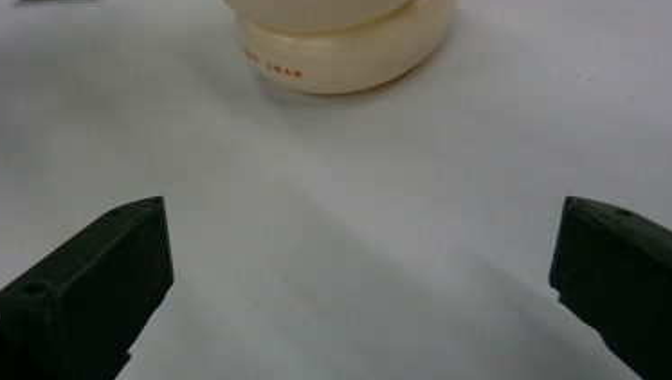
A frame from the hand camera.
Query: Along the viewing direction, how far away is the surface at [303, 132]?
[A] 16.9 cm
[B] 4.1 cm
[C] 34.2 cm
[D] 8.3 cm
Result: A
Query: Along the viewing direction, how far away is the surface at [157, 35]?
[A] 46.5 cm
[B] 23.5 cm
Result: B
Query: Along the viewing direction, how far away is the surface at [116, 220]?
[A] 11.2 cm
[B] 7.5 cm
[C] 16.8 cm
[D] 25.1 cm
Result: B
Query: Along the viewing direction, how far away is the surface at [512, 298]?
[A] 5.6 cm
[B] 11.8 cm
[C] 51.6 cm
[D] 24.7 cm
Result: B
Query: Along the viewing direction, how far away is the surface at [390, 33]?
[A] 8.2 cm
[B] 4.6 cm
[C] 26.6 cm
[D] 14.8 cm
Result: D
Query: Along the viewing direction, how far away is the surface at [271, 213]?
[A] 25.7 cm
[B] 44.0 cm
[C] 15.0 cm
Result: C
